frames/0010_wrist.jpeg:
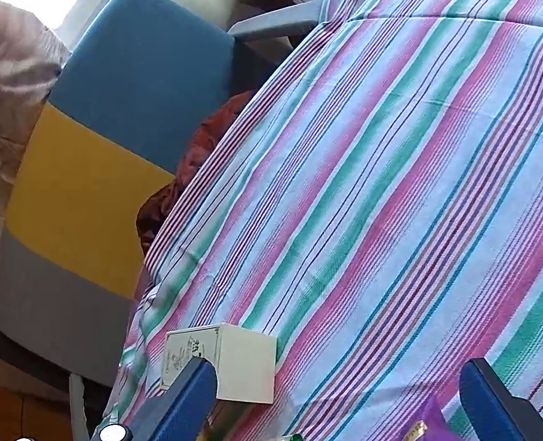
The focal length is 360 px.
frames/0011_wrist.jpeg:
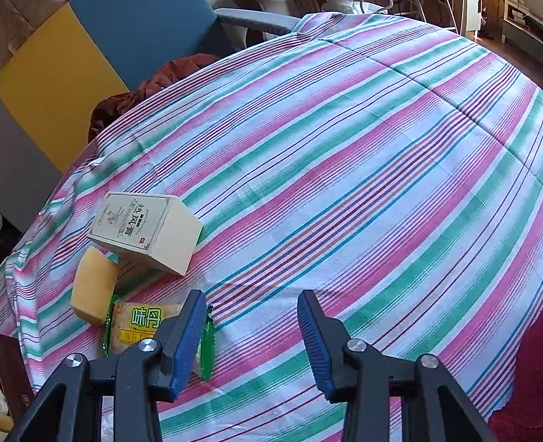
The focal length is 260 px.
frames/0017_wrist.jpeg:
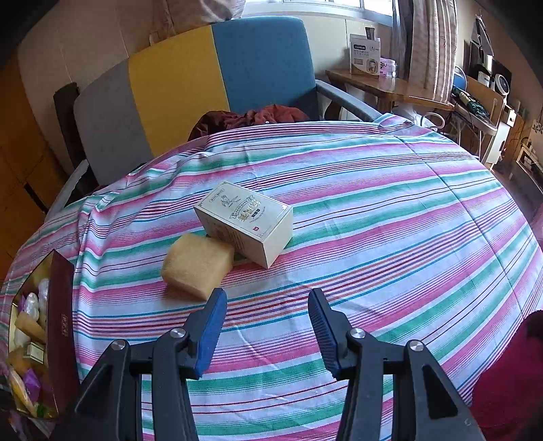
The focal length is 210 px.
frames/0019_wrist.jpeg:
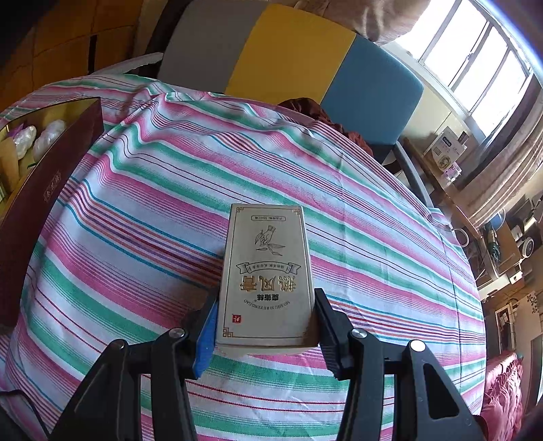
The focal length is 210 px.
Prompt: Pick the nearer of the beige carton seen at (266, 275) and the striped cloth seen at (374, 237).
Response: the beige carton

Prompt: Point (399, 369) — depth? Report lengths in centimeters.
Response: 6.2 cm

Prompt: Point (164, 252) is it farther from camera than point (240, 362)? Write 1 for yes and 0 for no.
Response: 1

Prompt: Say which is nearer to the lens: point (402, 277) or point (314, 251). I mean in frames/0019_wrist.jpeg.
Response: point (314, 251)

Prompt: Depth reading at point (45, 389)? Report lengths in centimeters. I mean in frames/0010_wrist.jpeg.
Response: 127.9 cm

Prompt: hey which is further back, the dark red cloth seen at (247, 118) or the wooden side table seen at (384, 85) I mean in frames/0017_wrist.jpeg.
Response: the wooden side table

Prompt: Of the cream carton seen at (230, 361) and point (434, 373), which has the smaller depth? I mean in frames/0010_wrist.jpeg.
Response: point (434, 373)

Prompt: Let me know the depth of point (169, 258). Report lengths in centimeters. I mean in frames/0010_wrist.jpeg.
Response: 42.7 cm

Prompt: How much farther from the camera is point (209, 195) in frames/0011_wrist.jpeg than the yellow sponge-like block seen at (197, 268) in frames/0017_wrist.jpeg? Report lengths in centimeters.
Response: 5.5 cm

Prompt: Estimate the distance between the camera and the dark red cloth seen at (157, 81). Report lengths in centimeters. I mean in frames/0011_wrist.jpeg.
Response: 42.5 cm

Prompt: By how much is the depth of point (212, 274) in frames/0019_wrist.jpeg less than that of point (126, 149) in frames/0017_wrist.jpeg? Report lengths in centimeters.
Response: 56.5 cm

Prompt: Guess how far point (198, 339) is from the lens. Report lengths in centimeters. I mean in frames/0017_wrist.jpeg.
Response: 7.4 cm

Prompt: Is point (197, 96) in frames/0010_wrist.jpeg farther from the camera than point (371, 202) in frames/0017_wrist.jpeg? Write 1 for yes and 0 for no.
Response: 1

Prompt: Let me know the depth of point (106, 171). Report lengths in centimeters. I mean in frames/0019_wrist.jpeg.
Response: 16.5 cm

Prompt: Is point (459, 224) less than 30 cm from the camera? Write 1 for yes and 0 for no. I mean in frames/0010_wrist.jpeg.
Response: 1

